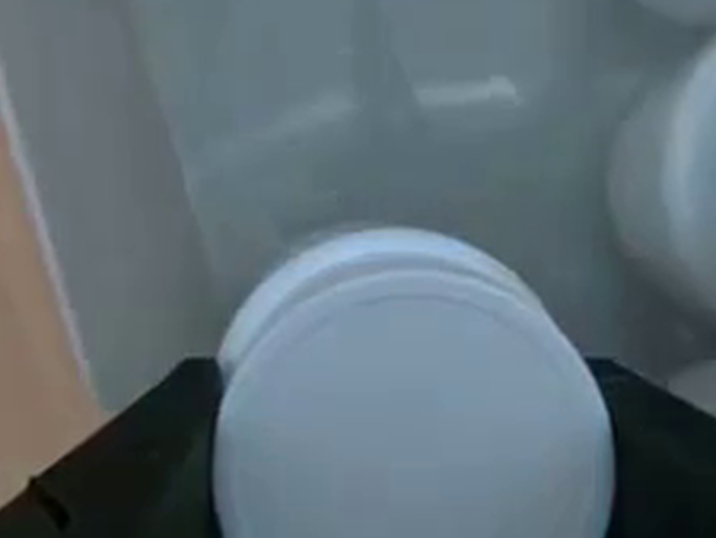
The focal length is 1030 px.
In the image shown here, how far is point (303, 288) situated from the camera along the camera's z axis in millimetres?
91

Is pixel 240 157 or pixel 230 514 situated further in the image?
pixel 240 157

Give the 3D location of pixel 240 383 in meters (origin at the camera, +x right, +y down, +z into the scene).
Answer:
(-0.010, 0.009, 0.086)

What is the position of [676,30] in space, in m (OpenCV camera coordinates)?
(0.049, -0.037, 0.161)

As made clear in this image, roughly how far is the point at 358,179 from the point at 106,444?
0.09 meters

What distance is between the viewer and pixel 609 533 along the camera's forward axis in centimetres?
9.2

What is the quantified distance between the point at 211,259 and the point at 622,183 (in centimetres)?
6.5

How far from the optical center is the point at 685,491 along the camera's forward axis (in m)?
0.08

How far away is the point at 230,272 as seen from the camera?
168 mm

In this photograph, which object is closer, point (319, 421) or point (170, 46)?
point (319, 421)

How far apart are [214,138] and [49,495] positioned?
10.2 centimetres

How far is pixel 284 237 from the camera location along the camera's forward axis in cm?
16.7

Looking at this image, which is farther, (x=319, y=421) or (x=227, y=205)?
(x=227, y=205)

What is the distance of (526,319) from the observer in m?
0.09

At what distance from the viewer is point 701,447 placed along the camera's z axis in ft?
0.28

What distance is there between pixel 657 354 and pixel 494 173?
3.8 cm

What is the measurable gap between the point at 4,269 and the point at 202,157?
0.04m

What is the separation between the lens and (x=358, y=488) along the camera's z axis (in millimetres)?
86

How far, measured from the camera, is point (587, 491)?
0.09 metres

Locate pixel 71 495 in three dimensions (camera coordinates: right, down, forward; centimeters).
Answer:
(-2.0, 1.6, 7.2)

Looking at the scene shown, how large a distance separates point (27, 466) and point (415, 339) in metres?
0.11
